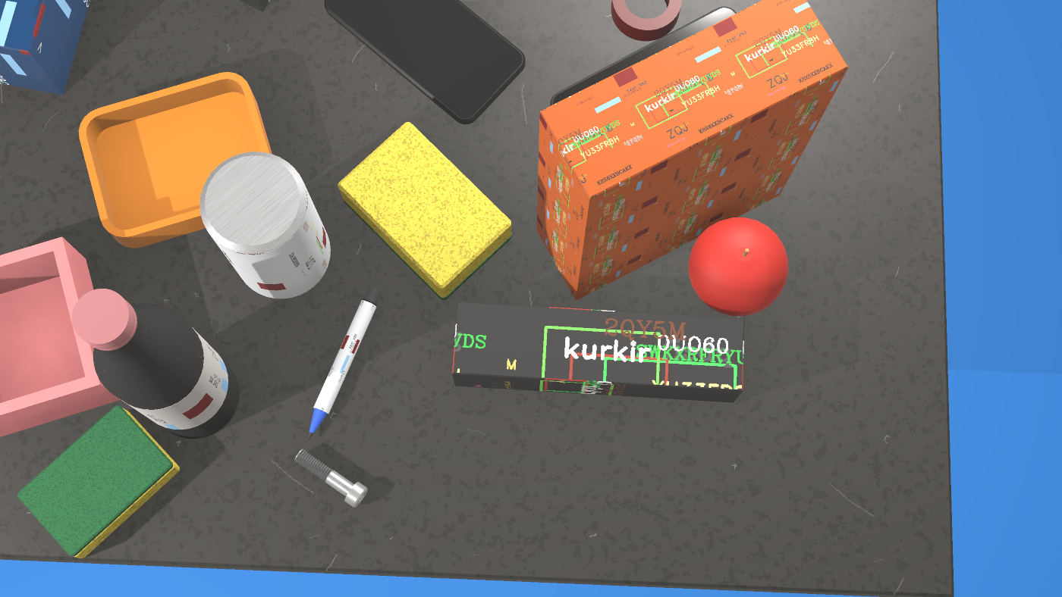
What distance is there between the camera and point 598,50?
1065 millimetres

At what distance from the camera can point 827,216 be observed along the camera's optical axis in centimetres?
103.5

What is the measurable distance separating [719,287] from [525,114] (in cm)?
19.6

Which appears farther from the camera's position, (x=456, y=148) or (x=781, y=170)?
(x=456, y=148)

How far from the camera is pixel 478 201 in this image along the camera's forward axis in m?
1.000

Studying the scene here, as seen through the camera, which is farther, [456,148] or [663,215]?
[456,148]

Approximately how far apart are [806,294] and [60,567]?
1.045m

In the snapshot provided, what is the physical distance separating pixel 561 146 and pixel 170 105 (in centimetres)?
36.5

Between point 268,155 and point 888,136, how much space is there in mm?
437

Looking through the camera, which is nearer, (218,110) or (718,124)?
(718,124)

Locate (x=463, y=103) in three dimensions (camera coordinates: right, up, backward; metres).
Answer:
(-0.047, 0.138, -1.046)

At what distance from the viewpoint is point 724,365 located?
3.161 ft

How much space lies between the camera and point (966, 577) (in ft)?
5.585

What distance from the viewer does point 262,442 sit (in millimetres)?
995

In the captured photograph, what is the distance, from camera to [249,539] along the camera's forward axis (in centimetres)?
98.0

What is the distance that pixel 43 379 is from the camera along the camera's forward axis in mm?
1002

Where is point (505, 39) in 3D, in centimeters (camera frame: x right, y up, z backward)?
(-1.8, 18.6, -105.9)
